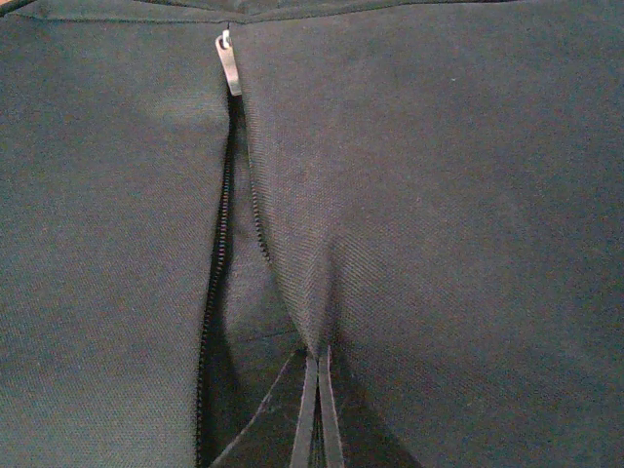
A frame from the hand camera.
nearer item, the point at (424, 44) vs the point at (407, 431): The point at (407, 431).
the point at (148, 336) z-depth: 12.8 centimeters.
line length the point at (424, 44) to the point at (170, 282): 16.9 centimeters.
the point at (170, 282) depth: 13.8 centimeters.
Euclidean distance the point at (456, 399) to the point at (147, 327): 10.7 centimeters.
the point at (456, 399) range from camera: 12.7 centimeters.
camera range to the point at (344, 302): 13.4 centimeters.
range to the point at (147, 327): 13.0 centimeters.
